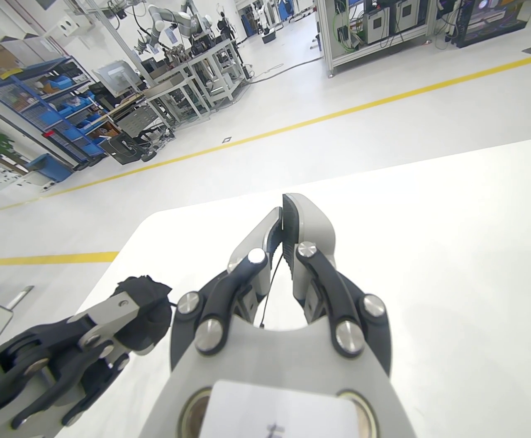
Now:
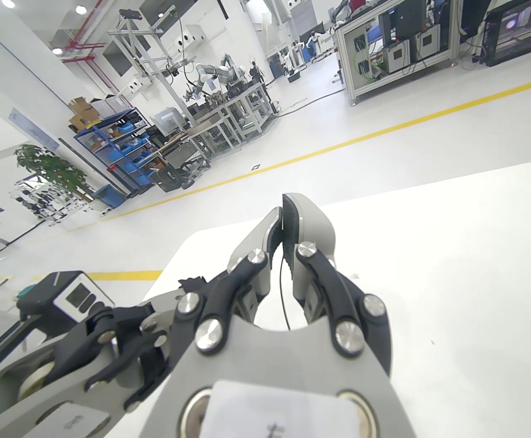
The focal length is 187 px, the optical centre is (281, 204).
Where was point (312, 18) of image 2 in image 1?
out of view
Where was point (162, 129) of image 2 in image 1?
[110, 88]
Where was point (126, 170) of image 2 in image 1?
[68, 136]
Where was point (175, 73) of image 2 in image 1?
[121, 14]
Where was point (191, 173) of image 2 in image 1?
[152, 143]
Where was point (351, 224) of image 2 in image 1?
[324, 204]
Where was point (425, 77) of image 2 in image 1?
[400, 53]
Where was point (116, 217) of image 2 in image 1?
[62, 192]
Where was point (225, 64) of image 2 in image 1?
[186, 10]
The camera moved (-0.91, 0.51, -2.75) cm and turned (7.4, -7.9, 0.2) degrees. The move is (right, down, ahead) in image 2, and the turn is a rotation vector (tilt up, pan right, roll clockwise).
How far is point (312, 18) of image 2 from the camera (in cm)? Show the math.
In image 1: out of view, so can't triangulate
Depth by eye ~ 594.2 cm
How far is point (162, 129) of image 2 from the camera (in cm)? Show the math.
In image 1: (110, 88)
Lens distortion: small
Corrected for the turn = (110, 88) rotated by (-7.4, 7.9, -0.2) degrees = (160, 129)
Disparity in x = 160 - 162 = -2 px, too small to triangulate
Depth by eye ~ 351.9 cm
